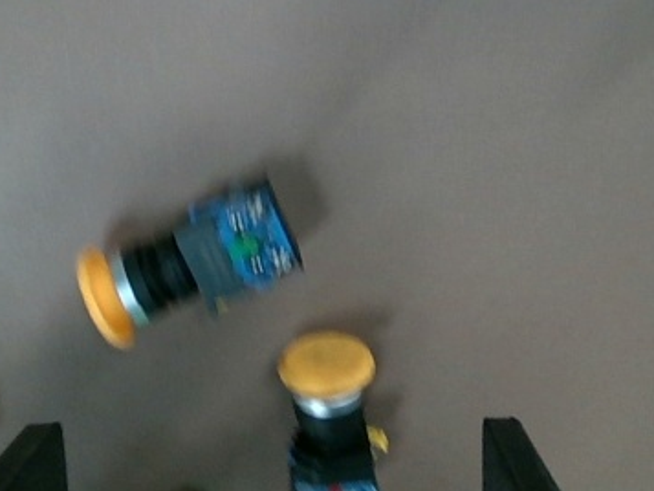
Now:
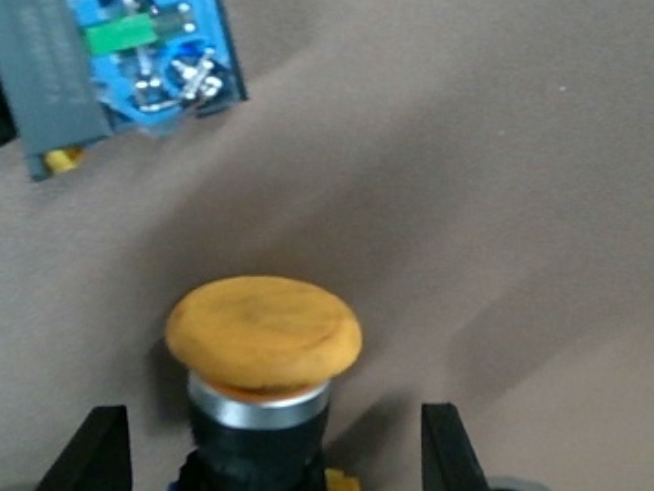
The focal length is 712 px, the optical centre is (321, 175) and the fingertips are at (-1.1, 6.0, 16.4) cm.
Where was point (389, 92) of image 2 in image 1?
[372, 235]
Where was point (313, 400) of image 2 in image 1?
[355, 400]
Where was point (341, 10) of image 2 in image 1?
[340, 198]
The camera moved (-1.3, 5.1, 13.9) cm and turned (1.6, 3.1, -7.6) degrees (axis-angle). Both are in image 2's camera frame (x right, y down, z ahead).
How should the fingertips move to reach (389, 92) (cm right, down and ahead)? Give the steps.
In image 1: (372, 235)
Lens distortion: small
Without the rotation = (372, 235) rotated by (-1.6, -3.1, 7.6) degrees = (324, 259)
Shift in y = 259 - 92 = 167 px
Pixels from centre = 259 - 175 = 84 px
Depth = (focal length * move down - pixels from centre * move ahead) / shift = (712 * 5.1 - 84 * 13.9) / 167 = (3631.2 - 1167.6) / 167 = 2463.6 / 167 = 14.8 cm
Right of the camera = (x - centre x) * depth / focal length = (389 - 321) * 14.8 / 712 = 1.4 cm
Down from the camera = (y - centre y) * depth / focal length = (92 - 175) * 14.8 / 712 = -1.7 cm
Offset = (right, down, depth) - fingertips = (1.4, -1.7, 14.8) - (-1.1, 6.0, 16.4) = (2.5, -7.7, -1.6) cm
Would the fingertips close on that exact spot? no
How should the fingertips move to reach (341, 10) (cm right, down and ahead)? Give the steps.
In image 1: (340, 198)
Lens distortion: small
Without the rotation = (340, 198) rotated by (-1.6, -3.1, 7.6) degrees = (297, 218)
Shift in y = 218 - 10 = 208 px
Pixels from centre = 218 - 175 = 43 px
Depth = (focal length * move down - pixels from centre * move ahead) / shift = (712 * 5.1 - 43 * 13.9) / 208 = (3631.2 - 597.7) / 208 = 3033.5 / 208 = 14.6 cm
Right of the camera = (x - centre x) * depth / focal length = (341 - 321) * 14.6 / 712 = 0.4 cm
Down from the camera = (y - centre y) * depth / focal length = (10 - 175) * 14.6 / 712 = -3.4 cm
Offset = (right, down, depth) - fingertips = (0.4, -3.4, 14.6) - (-1.1, 6.0, 16.4) = (1.5, -9.4, -1.8) cm
Would the fingertips close on that exact spot? no
